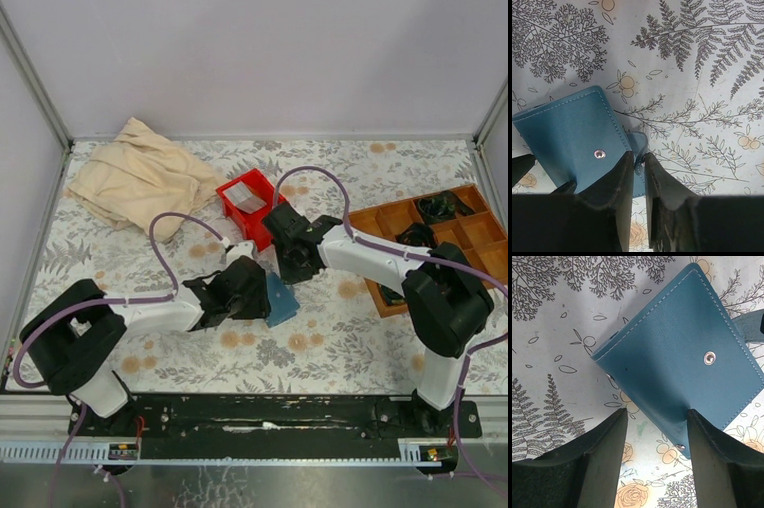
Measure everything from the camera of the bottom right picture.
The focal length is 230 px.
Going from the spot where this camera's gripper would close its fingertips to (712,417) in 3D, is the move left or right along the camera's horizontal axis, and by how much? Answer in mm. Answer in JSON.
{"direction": "right", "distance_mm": 39}

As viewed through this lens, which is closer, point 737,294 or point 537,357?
point 537,357

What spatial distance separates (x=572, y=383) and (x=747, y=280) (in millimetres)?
138

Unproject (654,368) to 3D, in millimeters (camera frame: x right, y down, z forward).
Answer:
(10, -8, 132)

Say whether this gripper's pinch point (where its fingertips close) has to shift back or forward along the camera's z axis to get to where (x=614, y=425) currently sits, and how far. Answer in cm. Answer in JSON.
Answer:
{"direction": "back", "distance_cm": 3.7}

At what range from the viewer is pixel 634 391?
0.133 metres

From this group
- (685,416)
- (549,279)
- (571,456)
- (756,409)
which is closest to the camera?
(571,456)

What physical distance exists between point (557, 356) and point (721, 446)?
10.1 cm

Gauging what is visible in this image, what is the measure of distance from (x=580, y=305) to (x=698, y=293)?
67 mm

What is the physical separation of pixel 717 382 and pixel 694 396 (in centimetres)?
1.8

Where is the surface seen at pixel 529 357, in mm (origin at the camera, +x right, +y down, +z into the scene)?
(-60, -13, 131)

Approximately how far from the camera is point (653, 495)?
0.175 metres

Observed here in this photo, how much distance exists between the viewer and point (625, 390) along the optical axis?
0.133 meters

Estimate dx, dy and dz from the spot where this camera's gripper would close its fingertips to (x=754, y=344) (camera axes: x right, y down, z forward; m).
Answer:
(0.078, -0.049, 0.019)

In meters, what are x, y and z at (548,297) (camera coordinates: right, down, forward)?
(-0.048, -0.045, 0.126)

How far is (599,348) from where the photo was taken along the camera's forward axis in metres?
0.139

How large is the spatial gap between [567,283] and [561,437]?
0.091 m

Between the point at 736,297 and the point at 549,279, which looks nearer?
the point at 549,279

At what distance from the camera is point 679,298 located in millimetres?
124

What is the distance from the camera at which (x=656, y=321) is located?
125mm

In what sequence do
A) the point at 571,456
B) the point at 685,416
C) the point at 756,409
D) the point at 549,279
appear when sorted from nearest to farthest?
the point at 571,456
the point at 549,279
the point at 685,416
the point at 756,409

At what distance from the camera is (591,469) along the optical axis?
74 mm

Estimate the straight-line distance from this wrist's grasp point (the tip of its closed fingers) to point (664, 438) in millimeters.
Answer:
28

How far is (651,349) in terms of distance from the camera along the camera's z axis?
12.8 cm

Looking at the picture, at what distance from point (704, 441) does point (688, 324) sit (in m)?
0.070

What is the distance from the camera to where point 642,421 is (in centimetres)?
15.8

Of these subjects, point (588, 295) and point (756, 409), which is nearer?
point (588, 295)
